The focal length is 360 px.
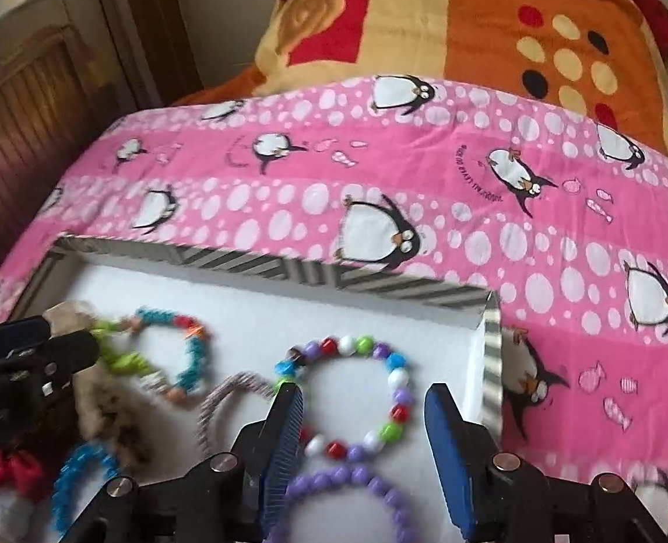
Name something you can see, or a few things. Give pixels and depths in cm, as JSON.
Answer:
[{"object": "tray", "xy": [492, 356], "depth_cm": 14.5}]

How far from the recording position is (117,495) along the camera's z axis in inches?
2.31

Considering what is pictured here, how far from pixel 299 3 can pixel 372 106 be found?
21.8 cm

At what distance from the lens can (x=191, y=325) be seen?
200mm

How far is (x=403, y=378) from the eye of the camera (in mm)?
166

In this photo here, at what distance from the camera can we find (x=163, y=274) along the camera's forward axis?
0.230 metres

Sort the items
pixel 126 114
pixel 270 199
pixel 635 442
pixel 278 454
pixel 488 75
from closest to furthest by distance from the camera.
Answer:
pixel 278 454 → pixel 635 442 → pixel 270 199 → pixel 488 75 → pixel 126 114

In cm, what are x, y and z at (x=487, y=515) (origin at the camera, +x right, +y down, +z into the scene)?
(3.2, 5.1, 5.8)

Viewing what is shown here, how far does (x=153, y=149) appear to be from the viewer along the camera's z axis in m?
0.336

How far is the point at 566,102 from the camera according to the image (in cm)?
25.3

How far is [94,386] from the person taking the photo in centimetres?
14.9

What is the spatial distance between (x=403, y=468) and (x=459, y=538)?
1.69 inches

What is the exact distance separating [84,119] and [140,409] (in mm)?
559

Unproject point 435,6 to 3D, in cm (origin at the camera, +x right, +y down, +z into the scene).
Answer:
(9.8, -28.0, 28.9)

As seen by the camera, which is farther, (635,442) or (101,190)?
(101,190)

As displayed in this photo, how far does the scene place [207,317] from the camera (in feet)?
0.681

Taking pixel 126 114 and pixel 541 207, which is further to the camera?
pixel 126 114

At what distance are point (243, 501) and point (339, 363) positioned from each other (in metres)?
0.117
